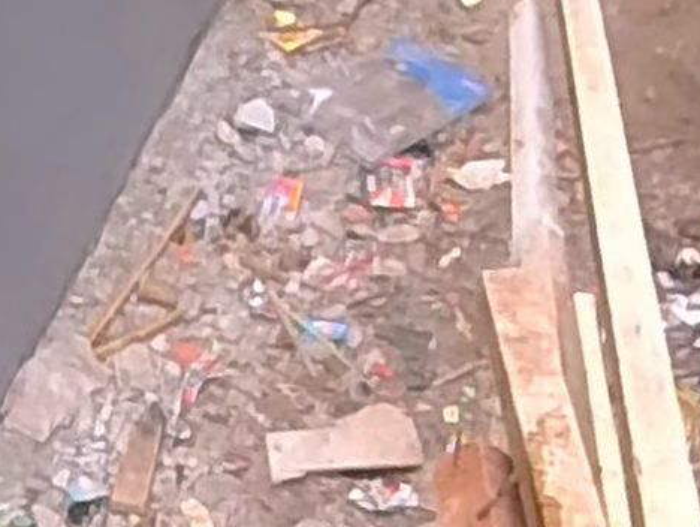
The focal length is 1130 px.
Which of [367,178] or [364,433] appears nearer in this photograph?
[364,433]

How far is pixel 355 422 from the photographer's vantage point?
172.9 cm

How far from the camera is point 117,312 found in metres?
1.757

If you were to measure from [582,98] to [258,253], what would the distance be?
1.076 m

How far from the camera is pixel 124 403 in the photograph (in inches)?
65.01

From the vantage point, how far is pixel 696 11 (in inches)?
98.85

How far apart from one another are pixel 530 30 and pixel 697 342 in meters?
0.968

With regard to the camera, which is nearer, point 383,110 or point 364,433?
point 364,433

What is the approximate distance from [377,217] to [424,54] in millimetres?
479

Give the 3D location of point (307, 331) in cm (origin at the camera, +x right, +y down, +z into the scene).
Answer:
(-6.9, 11.0, 182.3)

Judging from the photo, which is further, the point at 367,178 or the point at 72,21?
the point at 367,178

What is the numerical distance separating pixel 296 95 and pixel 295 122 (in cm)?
7.0

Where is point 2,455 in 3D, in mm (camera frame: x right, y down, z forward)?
(-494, 272, 1555)

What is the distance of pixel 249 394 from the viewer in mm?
1725

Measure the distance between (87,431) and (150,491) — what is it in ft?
0.440

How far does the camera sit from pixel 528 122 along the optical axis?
0.969 metres

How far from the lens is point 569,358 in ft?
2.401

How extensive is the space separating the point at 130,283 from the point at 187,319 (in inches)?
4.31

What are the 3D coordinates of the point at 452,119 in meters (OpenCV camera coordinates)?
(0.193, -0.275, 2.238)

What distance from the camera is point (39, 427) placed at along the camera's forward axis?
1.593 m

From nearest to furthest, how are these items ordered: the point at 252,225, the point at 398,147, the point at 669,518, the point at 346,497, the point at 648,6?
the point at 669,518
the point at 346,497
the point at 252,225
the point at 398,147
the point at 648,6

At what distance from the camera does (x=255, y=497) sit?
160.5 centimetres

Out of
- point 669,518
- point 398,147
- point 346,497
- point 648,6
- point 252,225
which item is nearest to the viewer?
point 669,518
